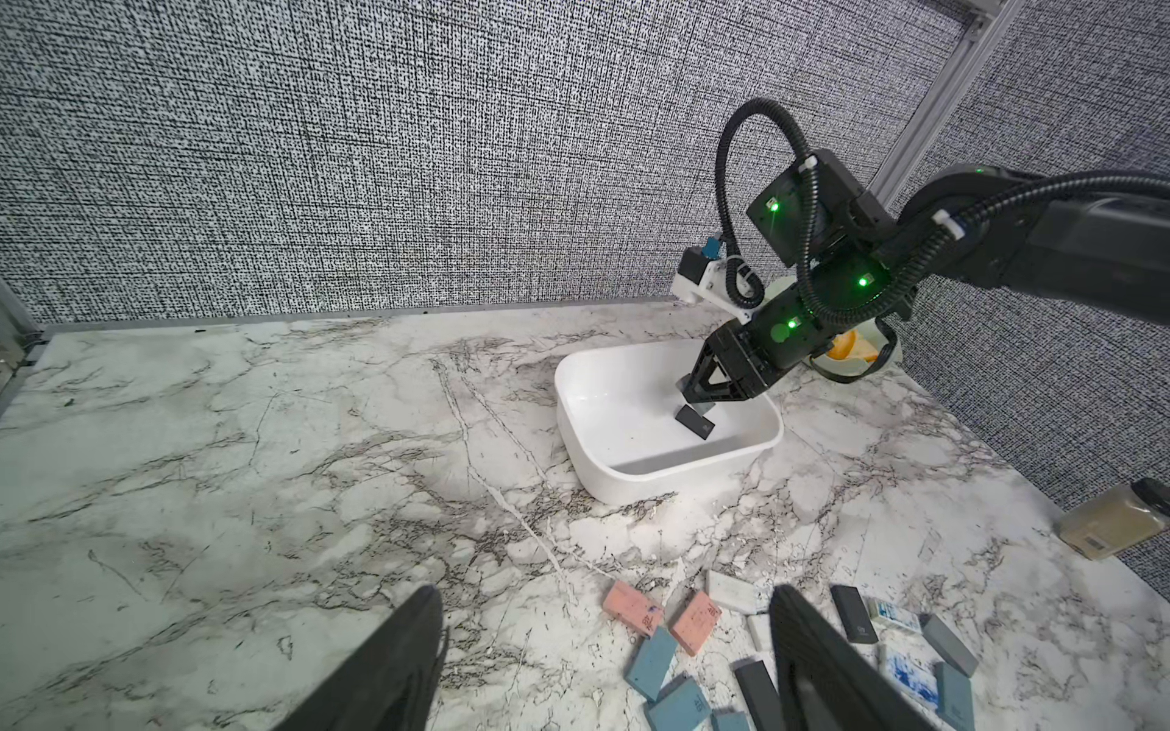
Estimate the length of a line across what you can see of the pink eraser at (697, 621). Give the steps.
Real span ≈ 4.2 cm
Edges: (681, 645), (712, 602)
Span in the image = √((712 − 681)² + (645 − 602)²) = 53 px
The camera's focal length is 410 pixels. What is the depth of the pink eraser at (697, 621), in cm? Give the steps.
Depth = focal length × real span ÷ span in the image = 410 × 4.2 ÷ 53 = 32.5 cm
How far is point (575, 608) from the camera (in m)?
0.329
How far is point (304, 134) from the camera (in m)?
0.409
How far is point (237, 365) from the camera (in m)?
0.408
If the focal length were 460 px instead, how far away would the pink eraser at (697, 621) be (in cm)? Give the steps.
Depth = focal length × real span ÷ span in the image = 460 × 4.2 ÷ 53 = 36.5 cm
